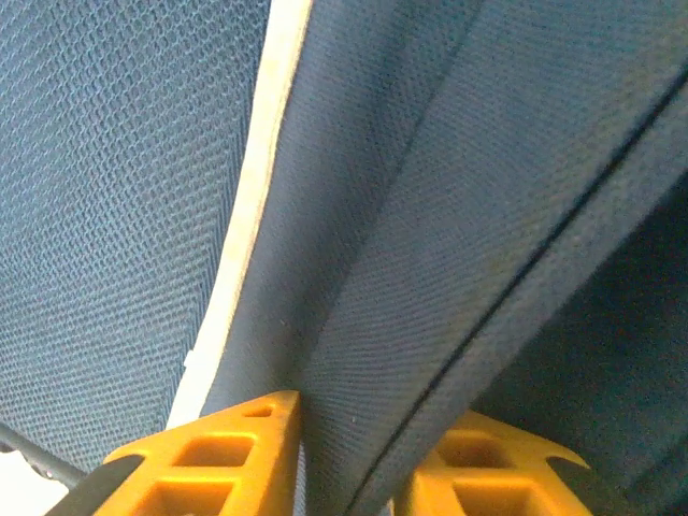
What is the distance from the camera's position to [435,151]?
0.226ft

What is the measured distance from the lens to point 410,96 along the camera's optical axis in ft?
0.25

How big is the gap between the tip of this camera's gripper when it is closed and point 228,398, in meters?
0.03

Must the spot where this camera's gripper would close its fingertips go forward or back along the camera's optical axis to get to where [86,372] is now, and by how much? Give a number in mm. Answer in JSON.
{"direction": "forward", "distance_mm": 25}

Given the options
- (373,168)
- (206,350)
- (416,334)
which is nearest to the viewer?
(416,334)

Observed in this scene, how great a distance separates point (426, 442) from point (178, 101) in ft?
0.28

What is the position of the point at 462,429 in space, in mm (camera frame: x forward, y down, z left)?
(72, 30, -21)

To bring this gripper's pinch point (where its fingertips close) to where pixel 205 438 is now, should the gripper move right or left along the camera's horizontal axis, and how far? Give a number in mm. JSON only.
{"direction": "left", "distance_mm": 23}

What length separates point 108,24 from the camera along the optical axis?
0.310ft

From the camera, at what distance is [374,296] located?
0.07 meters

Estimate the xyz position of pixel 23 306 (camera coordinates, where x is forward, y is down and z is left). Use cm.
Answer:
(11.7, 1.4, 8.9)

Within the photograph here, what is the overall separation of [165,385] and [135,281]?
30 mm

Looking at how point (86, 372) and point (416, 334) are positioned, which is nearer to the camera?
point (416, 334)

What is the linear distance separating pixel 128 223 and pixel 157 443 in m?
0.06

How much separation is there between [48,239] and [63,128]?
30 millimetres

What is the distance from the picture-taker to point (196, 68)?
92mm

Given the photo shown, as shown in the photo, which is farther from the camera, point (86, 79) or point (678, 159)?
point (86, 79)

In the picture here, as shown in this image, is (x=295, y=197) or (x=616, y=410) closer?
(x=616, y=410)

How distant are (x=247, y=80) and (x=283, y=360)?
6.3 centimetres

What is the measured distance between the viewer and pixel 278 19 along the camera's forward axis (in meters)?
0.09

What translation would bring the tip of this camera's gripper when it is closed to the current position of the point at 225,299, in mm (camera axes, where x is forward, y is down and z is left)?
(11, -23, 30)

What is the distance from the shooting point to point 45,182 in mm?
108

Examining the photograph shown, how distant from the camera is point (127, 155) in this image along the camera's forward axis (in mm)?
100

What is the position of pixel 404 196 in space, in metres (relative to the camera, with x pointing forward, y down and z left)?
(0.073, -0.010, -0.011)

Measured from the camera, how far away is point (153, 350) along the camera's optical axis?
0.11 m

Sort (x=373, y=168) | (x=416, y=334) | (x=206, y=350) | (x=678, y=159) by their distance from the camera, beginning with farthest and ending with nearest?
(x=206, y=350), (x=373, y=168), (x=416, y=334), (x=678, y=159)
